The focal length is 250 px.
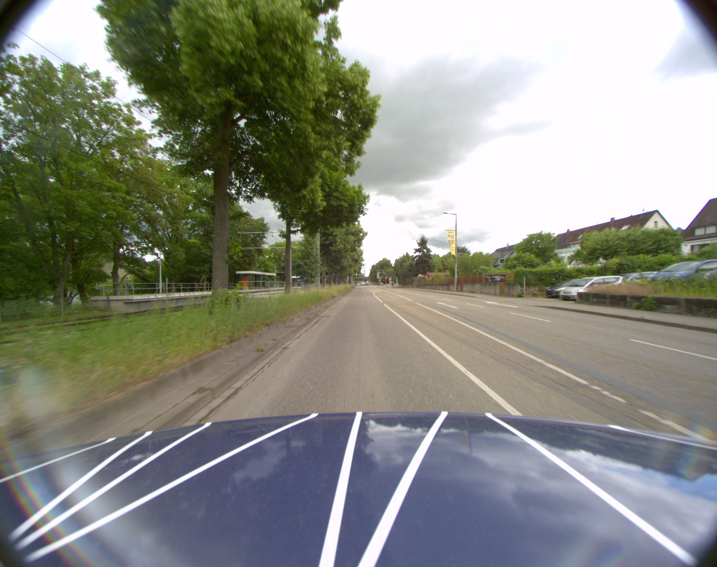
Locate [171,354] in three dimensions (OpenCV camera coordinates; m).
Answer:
(-2.83, 1.03, 3.80)

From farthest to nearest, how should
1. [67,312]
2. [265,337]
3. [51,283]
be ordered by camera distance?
[51,283]
[67,312]
[265,337]

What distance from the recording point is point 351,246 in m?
31.9

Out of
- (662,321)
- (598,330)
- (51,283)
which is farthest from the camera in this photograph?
(51,283)

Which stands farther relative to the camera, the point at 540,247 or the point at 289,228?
the point at 540,247

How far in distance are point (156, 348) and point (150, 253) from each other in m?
23.3

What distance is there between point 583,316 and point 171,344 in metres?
15.0

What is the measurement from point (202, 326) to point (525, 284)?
24.3m

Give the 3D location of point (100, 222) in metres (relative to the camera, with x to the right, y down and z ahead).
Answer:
(-17.40, -4.29, 16.88)

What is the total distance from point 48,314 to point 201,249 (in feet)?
51.6

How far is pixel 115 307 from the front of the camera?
1656 cm

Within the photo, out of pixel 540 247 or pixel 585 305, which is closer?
pixel 585 305

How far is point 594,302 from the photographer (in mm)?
14001

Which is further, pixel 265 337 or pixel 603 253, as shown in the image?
pixel 603 253

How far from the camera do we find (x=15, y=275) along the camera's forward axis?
45.0 ft

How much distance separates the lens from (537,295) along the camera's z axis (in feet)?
72.0

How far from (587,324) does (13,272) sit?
2911 centimetres

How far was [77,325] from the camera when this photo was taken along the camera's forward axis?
11806mm

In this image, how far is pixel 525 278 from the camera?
21.9 meters

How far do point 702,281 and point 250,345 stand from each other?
17.1 m

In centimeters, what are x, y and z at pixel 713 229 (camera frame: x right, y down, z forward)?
(4604, -731, 3280)

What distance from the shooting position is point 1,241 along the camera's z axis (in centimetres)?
1408

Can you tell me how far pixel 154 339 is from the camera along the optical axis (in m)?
4.32
